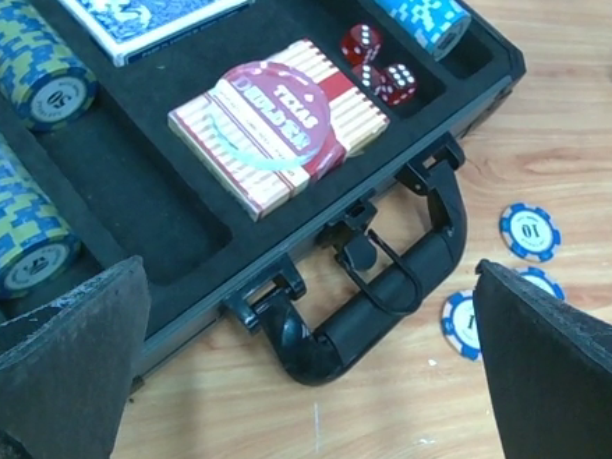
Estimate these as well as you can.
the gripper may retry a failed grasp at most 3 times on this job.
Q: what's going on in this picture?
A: an open black poker case holding chips, card decks and dice sits on a wood-grain surface, with a few loose chips beside it and dark gripper fingers at the bottom edges.
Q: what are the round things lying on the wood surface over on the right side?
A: they're blue and white poker chips.
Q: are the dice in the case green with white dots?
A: no, the dice are red with white dots.
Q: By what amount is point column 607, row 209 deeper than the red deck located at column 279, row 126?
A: Roughly 110 mm.
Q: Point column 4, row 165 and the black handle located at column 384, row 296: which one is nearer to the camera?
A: Point column 4, row 165.
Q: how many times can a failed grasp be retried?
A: it can be retried at most 3 times.
